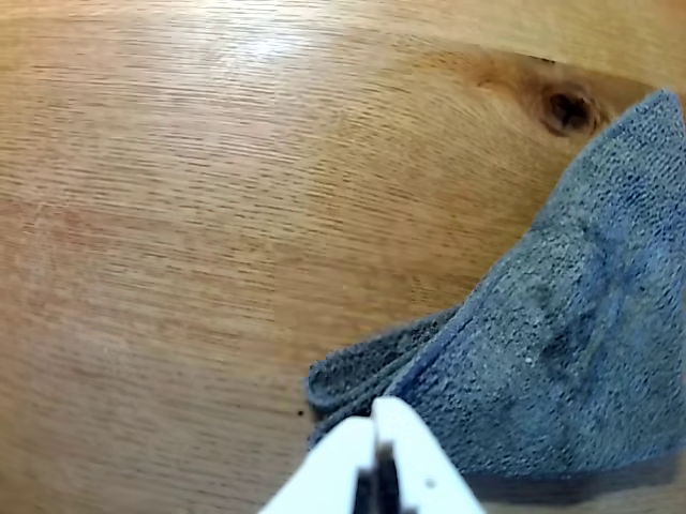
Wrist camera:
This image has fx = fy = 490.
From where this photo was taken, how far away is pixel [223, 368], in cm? 13.0
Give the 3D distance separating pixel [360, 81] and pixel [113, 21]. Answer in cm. 10.0
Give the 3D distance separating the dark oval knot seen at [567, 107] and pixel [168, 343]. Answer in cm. 15.2
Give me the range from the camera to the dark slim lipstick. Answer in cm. no dark slim lipstick in view
